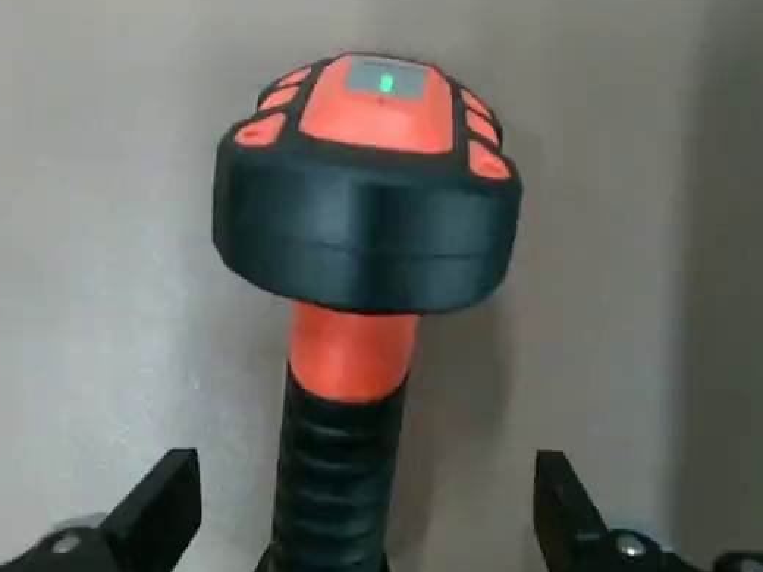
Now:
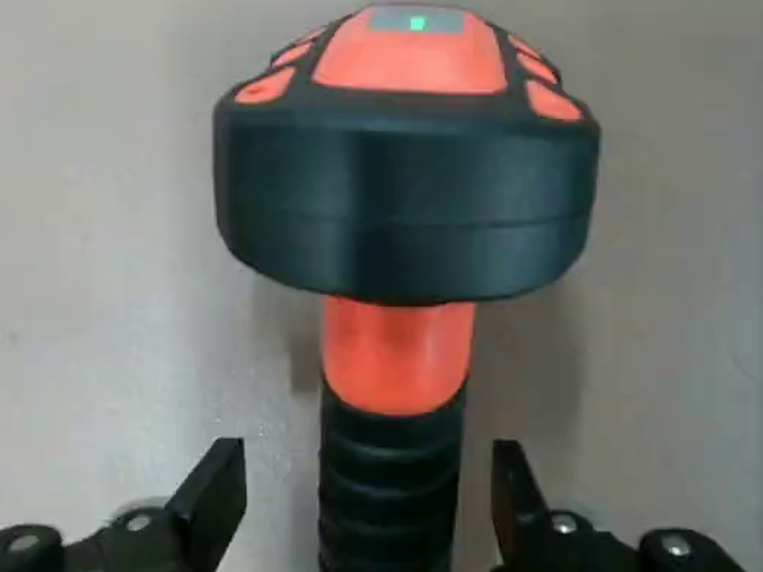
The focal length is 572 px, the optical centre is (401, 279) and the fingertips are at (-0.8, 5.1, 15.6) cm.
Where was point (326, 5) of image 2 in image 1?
[319, 40]
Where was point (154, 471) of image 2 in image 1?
[119, 450]
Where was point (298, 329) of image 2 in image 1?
[265, 327]
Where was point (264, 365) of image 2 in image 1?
[231, 359]
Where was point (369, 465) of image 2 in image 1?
[325, 443]
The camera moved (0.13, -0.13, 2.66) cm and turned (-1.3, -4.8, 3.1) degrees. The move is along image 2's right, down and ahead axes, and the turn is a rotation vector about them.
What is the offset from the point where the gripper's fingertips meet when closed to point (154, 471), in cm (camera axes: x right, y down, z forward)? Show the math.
Match in image 1: (119, 450)
Lens distortion: small
With the camera's turn undone = (119, 450) rotated by (1.3, 4.8, -3.1) degrees = (187, 443)
Shift in x = 187 - 154 = 33 px
Pixels from centre = 187 - 401 = -214 px
Depth = (focal length × move right - pixels from centre × move ahead) / shift = (572 × 0.13 - (-214) × 2.66) / 33 = (74.36 - (-569.24)) / 33 = 643.6 / 33 = 19.5 cm
Right of the camera = (x - centre x) × depth / focal length = (154 - 401) × 19.5 / 572 = -8.4 cm
Down from the camera = (y - centre y) × depth / focal length = (471 - 279) × 19.5 / 572 = 6.5 cm
Offset = (right, down, depth) - fingertips = (-8.4, 6.5, 19.5) - (-0.8, 5.1, 15.6) = (-7.6, 1.4, 3.9) cm
Between the fingers? no
